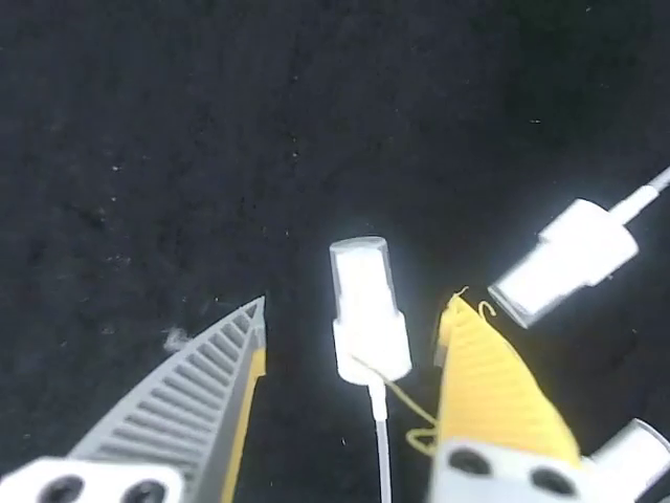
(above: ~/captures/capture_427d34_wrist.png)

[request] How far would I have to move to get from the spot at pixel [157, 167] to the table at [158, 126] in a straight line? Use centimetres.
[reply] It's about 1.2 cm.
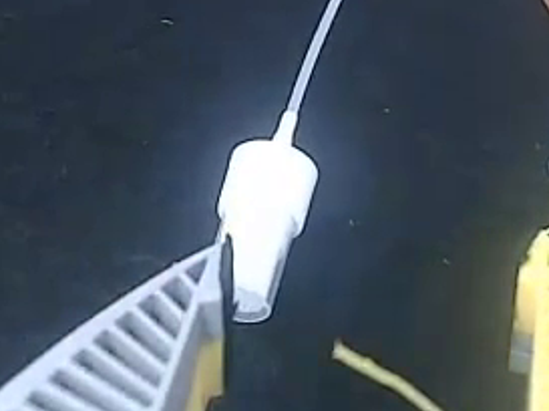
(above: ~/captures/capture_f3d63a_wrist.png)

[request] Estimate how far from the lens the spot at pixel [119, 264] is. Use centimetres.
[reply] That's 23.3 cm.
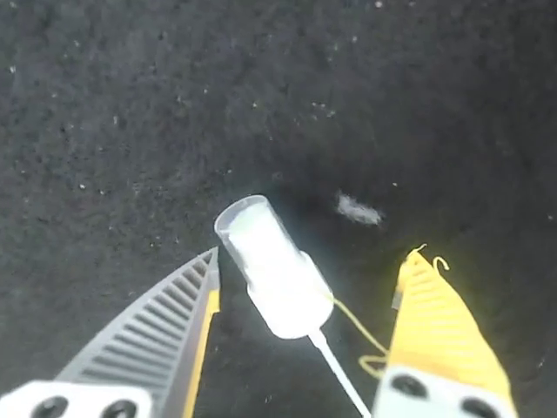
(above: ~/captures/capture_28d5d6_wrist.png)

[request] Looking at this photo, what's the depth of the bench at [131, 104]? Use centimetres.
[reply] The bench at [131, 104] sits about 11.2 cm away.
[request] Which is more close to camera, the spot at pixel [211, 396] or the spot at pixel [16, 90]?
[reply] That would be the spot at pixel [16, 90].
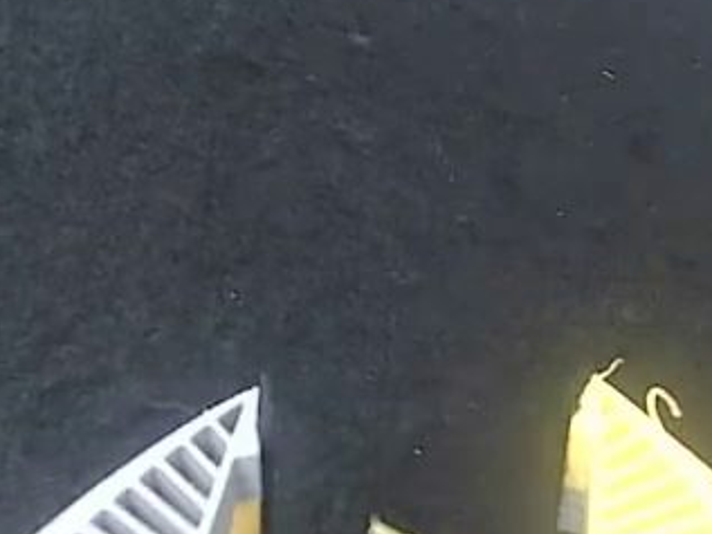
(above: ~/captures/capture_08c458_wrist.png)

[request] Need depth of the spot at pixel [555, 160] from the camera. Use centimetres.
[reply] Maybe 24.0 cm.
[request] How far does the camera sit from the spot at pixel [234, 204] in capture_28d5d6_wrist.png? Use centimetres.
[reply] Roughly 12.5 cm.
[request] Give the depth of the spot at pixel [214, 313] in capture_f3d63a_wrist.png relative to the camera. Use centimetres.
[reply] About 11.6 cm from the camera.
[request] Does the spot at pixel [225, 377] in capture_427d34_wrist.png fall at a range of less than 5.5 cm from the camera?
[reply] no
